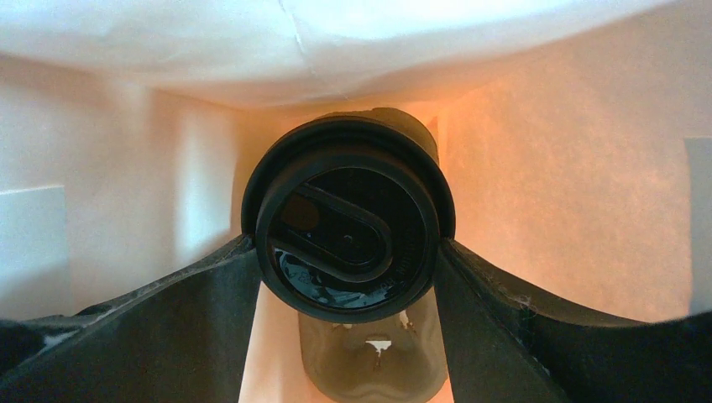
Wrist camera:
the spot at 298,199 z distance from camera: 5.1 in.
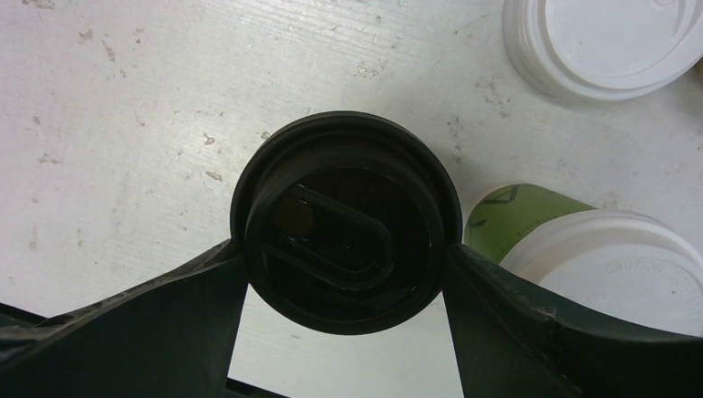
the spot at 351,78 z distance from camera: 9.4 in.
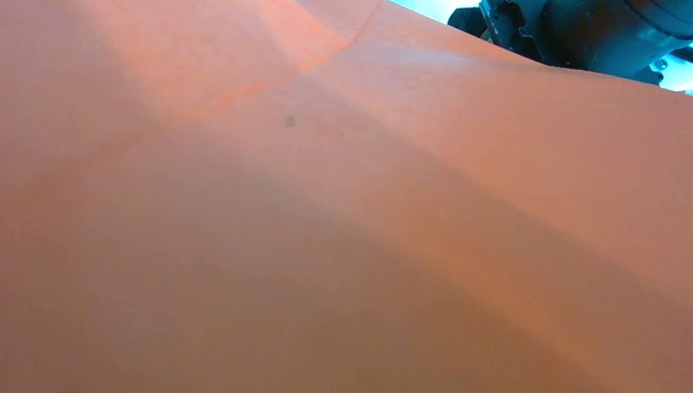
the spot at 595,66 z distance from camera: 7.5 in.
